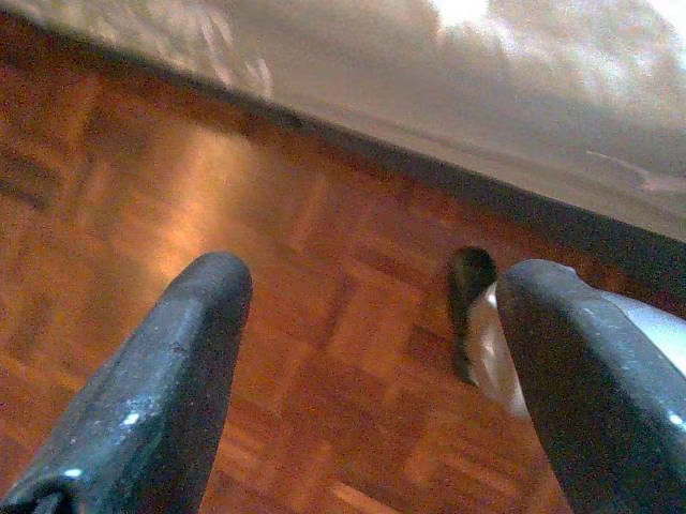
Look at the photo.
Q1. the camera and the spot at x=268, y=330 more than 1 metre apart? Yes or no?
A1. No

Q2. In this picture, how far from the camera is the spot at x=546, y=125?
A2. 0.319 metres

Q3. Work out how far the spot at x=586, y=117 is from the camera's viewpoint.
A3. 0.293 metres

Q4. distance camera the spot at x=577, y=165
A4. 0.353 metres

